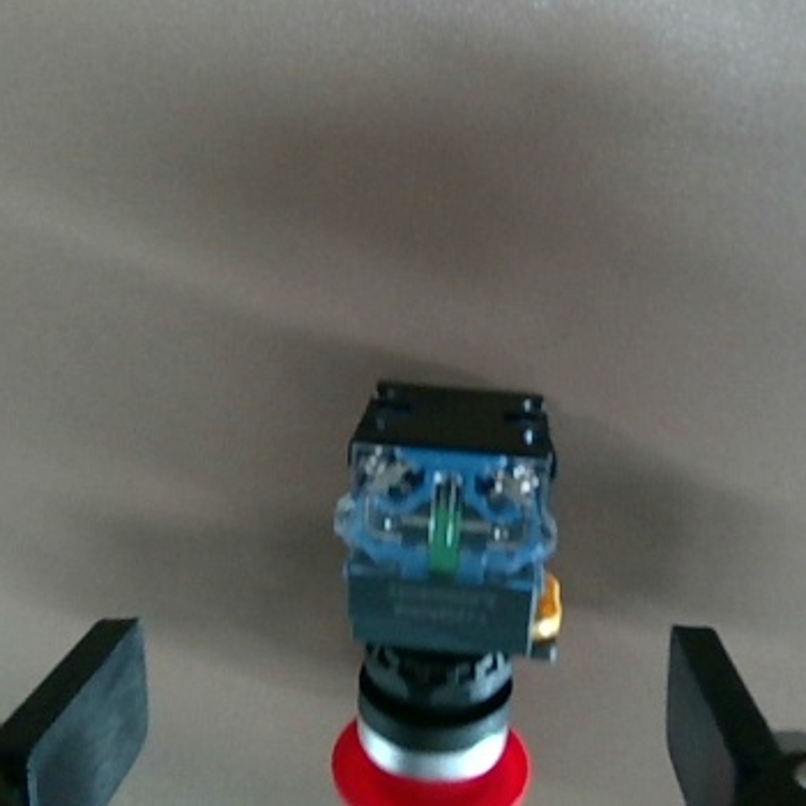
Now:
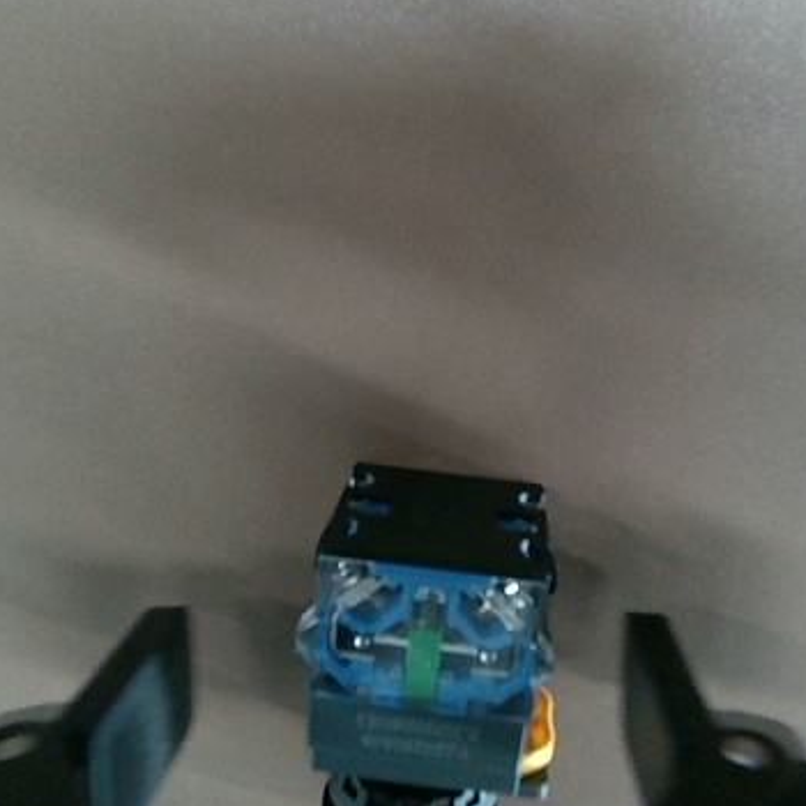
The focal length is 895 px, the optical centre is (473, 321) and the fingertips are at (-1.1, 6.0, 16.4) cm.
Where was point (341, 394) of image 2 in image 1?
[353, 357]
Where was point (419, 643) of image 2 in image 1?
[441, 522]
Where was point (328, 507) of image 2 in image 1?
[345, 434]
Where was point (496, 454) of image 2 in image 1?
[500, 383]
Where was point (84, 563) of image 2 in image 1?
[98, 515]
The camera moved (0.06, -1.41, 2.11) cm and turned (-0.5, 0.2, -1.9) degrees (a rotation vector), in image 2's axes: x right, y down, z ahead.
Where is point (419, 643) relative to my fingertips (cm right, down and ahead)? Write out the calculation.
Same point in image 1: (441, 522)
Lens distortion: small
With the camera's turn undone = (441, 522) rotated by (0.5, -0.2, 1.9) degrees = (431, 513)
Disparity in y = 513 - 643 = -130 px
Pixels from centre = 513 - 321 = 192 px
Depth = (focal length × move down - pixels from centre × move ahead) / disparity = (895 × (-1.41) - 192 × 2.11) / (-130) = (-1261.95 - 405.12) / (-130) = -1667.07 / (-130) = 12.8 cm
Right of the camera = (x - centre x) × depth / focal length = (419 - 473) × 12.8 / 895 = -0.8 cm
Down from the camera = (y - centre y) × depth / focal length = (643 - 321) × 12.8 / 895 = 4.6 cm
Offset = (right, down, depth) - fingertips = (-0.8, 4.6, 12.8) - (-1.1, 6.0, 16.4) = (0.3, -1.4, -3.6) cm
Is that point where the fingertips would close? maybe
